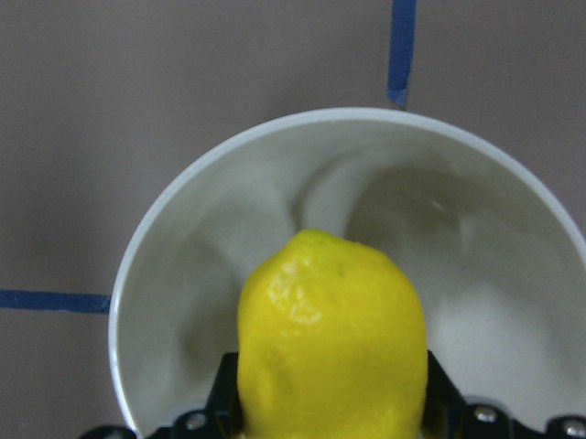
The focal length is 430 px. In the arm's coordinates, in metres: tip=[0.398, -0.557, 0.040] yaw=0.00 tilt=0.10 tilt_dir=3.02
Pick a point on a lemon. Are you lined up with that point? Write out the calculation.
Lemon: pixel (332, 360)
Going straight down, the gripper lands at: (328, 329)
Gap right in the picture ≈ 0.003 m
Gap up in the picture ≈ 0.024 m, ignoring height (the point only appears below the landing spot because of the viewpoint)
Picture right, in the arm's axes = (cos(yaw), sin(yaw)) = (cos(0.00), sin(0.00)) = (1.000, 0.000)
Picture up, in the arm's axes = (-sin(yaw), cos(yaw)) = (0.000, 1.000)
Move = gap right × picture right + gap up × picture up = 0.003 × (1.000, 0.000) + 0.024 × (0.000, 1.000) = (0.003, 0.024) m
Target = tip + move = (0.398, -0.557) + (0.003, 0.024) = (0.401, -0.533) m
Length of the move = √(0.003² + 0.024²) = 0.024 m
Lined up (within 0.02 m)? 0.024 ≥ 0.02, so no
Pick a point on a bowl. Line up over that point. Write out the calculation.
Bowl: pixel (407, 185)
Going straight down, the gripper lands at: (328, 329)
Gap right in the picture ≈ 0.034 m
Gap up in the picture ≈ 0.069 m
Picture right, in the arm's axes = (cos(yaw), sin(yaw)) = (cos(0.00), sin(0.00)) = (1.000, 0.000)
Picture up, in the arm's axes = (-sin(yaw), cos(yaw)) = (0.000, 1.000)
Move = gap right × picture right + gap up × picture up = 0.034 × (1.000, 0.000) + 0.069 × (0.000, 1.000) = (0.034, 0.069) m
Target = tip + move = (0.398, -0.557) + (0.034, 0.069) = (0.432, -0.488) m
Length of the move = √(0.034² + 0.069²) = 0.077 m
Lined up to begin with (within 0.02 m)? 0.077 ≥ 0.02, so no
